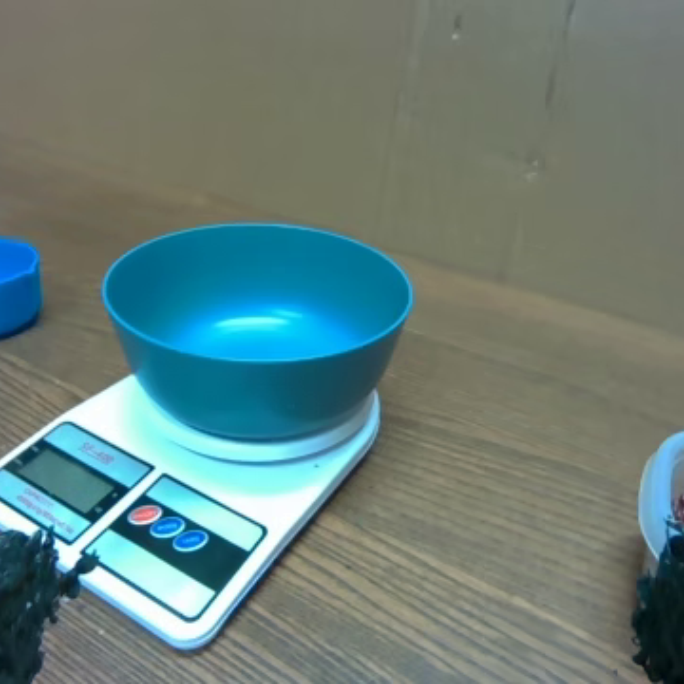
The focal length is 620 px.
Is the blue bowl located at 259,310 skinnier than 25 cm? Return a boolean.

true

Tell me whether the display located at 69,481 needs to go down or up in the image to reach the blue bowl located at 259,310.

up

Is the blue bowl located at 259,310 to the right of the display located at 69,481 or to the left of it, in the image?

right

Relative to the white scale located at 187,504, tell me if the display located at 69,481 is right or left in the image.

left

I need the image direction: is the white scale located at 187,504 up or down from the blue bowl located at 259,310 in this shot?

down

